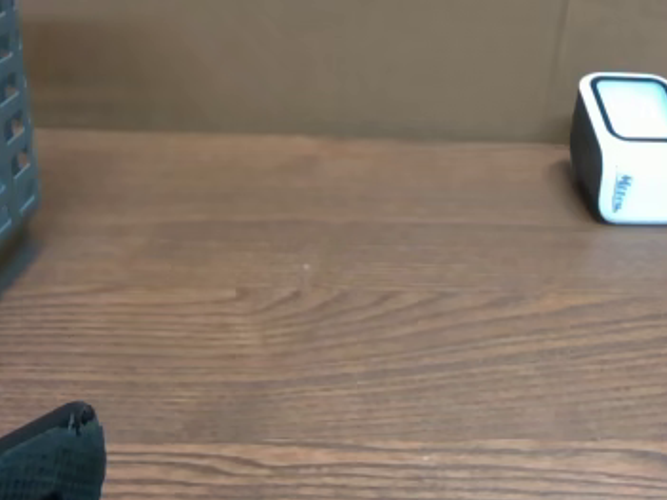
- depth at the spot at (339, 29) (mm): 575
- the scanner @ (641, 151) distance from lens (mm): 443
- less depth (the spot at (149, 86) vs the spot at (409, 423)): spot at (409, 423)
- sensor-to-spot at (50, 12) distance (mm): 595
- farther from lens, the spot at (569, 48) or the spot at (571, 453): spot at (569, 48)
